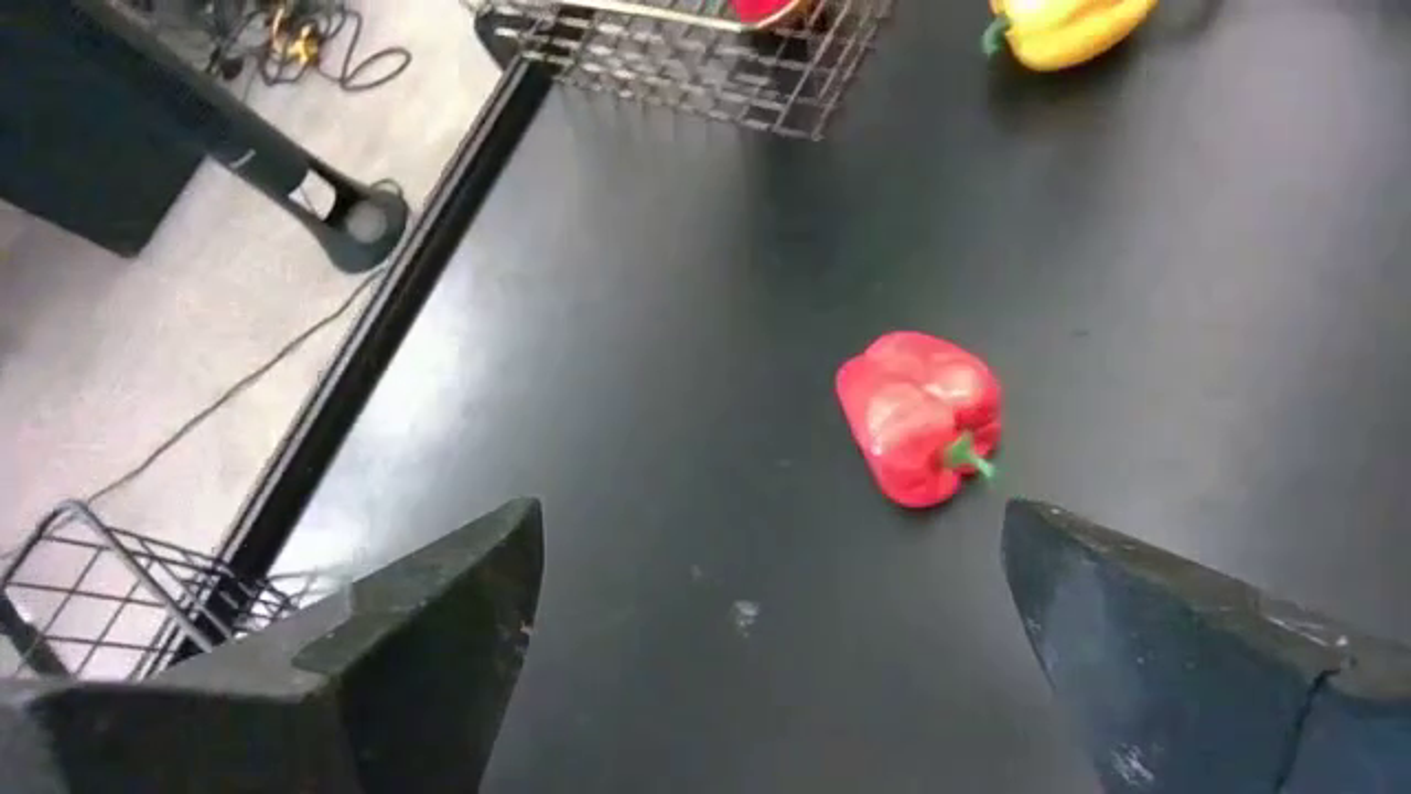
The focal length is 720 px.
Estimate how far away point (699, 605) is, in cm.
37.5
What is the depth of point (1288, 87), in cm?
36.5
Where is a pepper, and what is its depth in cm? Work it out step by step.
Pixel: (918, 387)
Endpoints: (888, 333), (961, 479)
Span in the image = √((961 − 888)² + (479 − 333)²) = 163 px
Actual span ≈ 7.6 cm
Distance = focal length × actual span ÷ span in the image = 720 × 7.6 ÷ 163 = 33.6 cm
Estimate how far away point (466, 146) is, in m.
0.542
